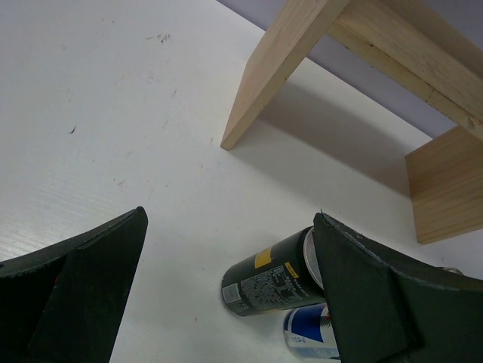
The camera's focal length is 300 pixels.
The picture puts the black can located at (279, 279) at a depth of 23 cm.
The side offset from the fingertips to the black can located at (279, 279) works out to 4 cm right.
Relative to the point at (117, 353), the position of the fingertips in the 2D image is higher.
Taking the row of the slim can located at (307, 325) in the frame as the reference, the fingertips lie above it.
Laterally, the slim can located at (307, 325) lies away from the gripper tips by 7 cm right.
